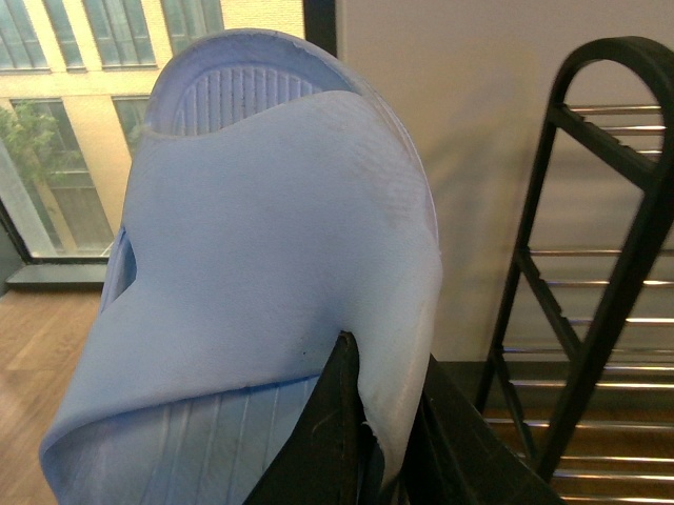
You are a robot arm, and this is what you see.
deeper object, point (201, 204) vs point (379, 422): point (201, 204)
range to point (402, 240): 3.3 inches
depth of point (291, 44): 5.1 inches
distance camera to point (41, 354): 48.0 inches
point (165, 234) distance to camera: 4.7 inches
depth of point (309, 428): 2.6 inches
